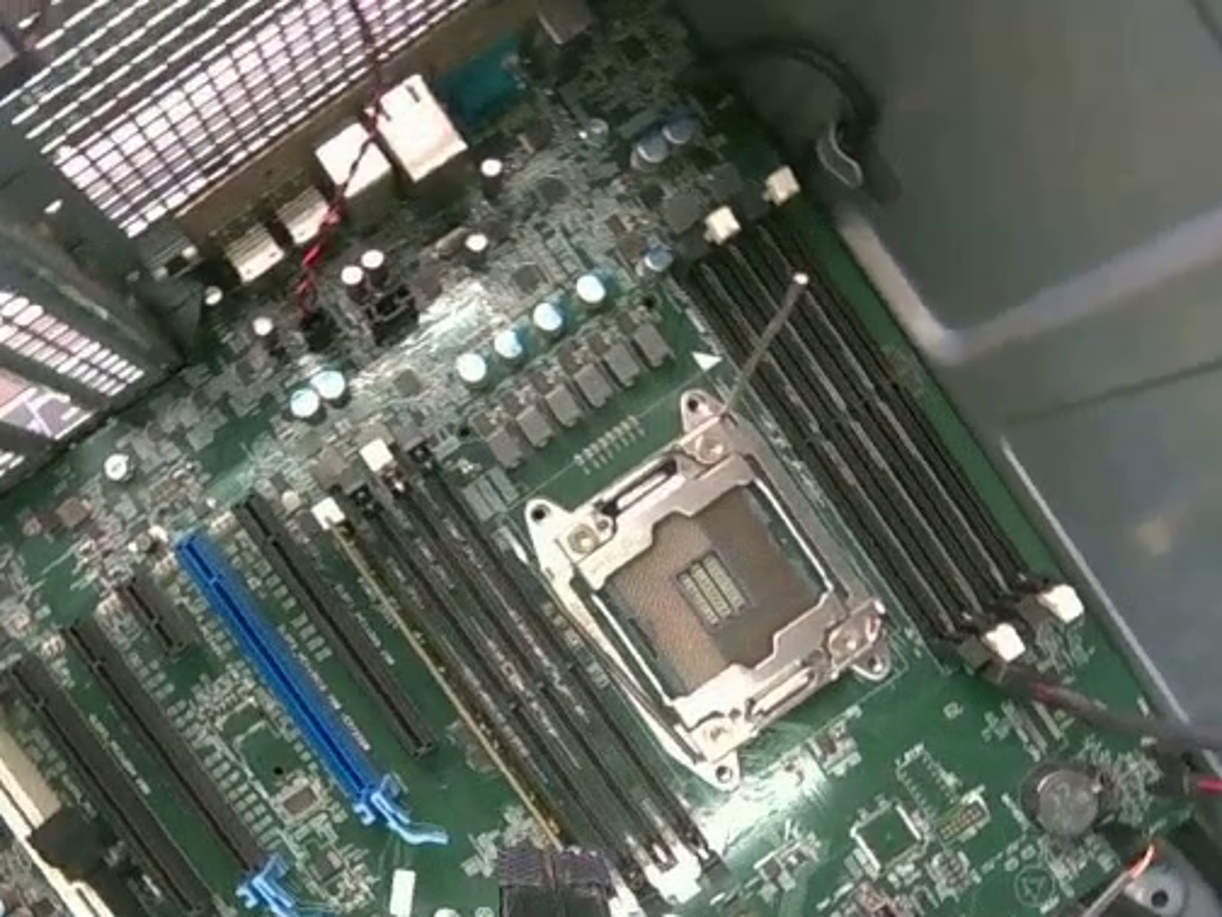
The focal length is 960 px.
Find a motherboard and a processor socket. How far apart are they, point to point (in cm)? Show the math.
Motherboard: pixel (554, 522), depth ≈ 27.9 cm
Processor socket: pixel (699, 571), depth ≈ 28.1 cm
Offset across the image ≈ 4.5 cm
Depth offset = 28.1 - 27.9 = 0.2 cm
Total distance = √(offset across the image² + depth offset²) = √(4.5² + 0.2²) = 4.5 cm
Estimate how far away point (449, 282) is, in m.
0.28
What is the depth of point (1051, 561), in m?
0.28
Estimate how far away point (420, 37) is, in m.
0.24
